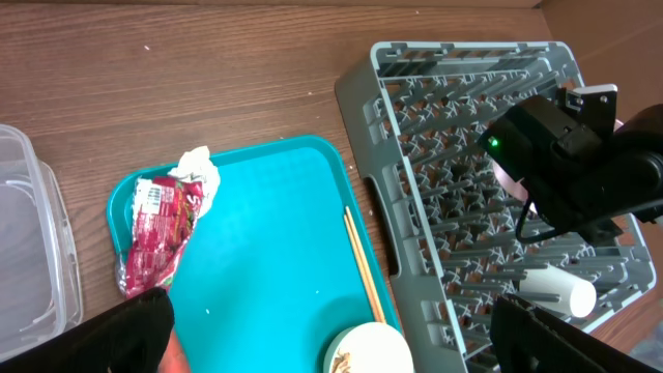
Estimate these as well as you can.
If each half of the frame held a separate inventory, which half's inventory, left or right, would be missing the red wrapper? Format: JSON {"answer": "right"}
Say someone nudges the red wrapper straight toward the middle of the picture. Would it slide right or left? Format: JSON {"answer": "right"}
